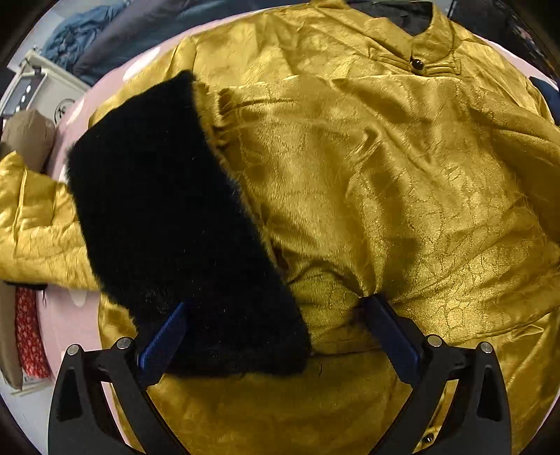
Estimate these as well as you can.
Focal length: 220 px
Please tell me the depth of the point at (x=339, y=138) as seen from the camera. 103mm
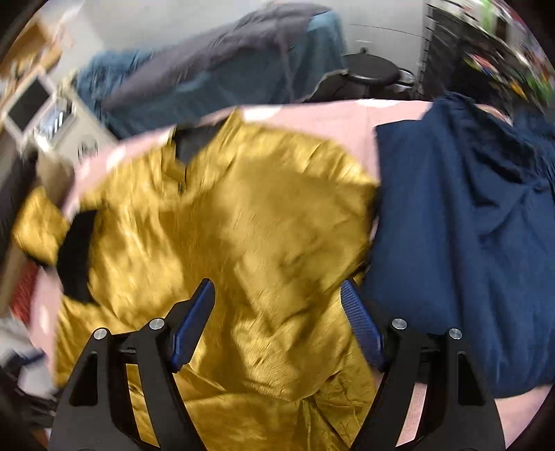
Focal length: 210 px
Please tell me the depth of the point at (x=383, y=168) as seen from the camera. 172mm
